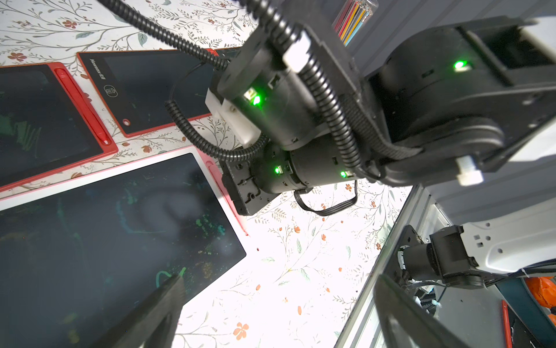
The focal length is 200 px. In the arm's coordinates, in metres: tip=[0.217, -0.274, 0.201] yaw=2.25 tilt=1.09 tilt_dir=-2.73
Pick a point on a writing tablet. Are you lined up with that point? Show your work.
Writing tablet: pixel (55, 134)
Where the gripper would land if lowered vertically: (208, 295)
Offset right in the image ≈ -0.203 m
Offset up in the image ≈ 0.147 m
Image right, in the arm's axes = (cos(yaw), sin(yaw)) = (cos(2.25), sin(2.25)) = (-0.628, 0.778)
Image up, in the arm's axes = (-sin(yaw), cos(yaw)) = (-0.778, -0.628)
Move = offset right × image right + offset up × image up = -0.203 × (-0.628, 0.778) + 0.147 × (-0.778, -0.628) = (0.013, -0.250) m
Goal = tip + move = (0.217, -0.274) + (0.013, -0.250) = (0.230, -0.524) m
Distance to move = √(0.013² + (-0.250)²) = 0.250 m
Lined up (within 0.02 m)? 0.250 ≥ 0.02, so no
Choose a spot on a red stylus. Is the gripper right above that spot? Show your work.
Red stylus: pixel (76, 96)
Where the gripper would land if lowered vertically: (208, 295)
Offset right in the image ≈ -0.207 m
Offset up in the image ≈ 0.204 m
Image right, in the arm's axes = (cos(yaw), sin(yaw)) = (cos(2.25), sin(2.25)) = (-0.628, 0.778)
Image up, in the arm's axes = (-sin(yaw), cos(yaw)) = (-0.778, -0.628)
Move = offset right × image right + offset up × image up = -0.207 × (-0.628, 0.778) + 0.204 × (-0.778, -0.628) = (-0.029, -0.289) m
Goal = tip + move = (0.217, -0.274) + (-0.029, -0.289) = (0.188, -0.563) m
Distance to move = √((-0.029)² + (-0.289)²) = 0.290 m
Lined up (within 0.02 m)? 0.290 ≥ 0.02, so no
